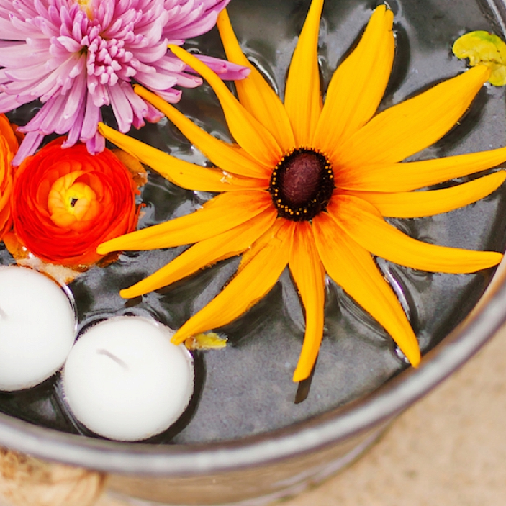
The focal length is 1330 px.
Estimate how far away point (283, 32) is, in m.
0.521
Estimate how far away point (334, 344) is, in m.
0.489
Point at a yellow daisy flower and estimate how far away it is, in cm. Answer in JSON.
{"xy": [315, 186], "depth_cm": 46.8}
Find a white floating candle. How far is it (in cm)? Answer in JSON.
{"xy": [127, 378], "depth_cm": 46.6}
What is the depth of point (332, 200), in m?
0.476
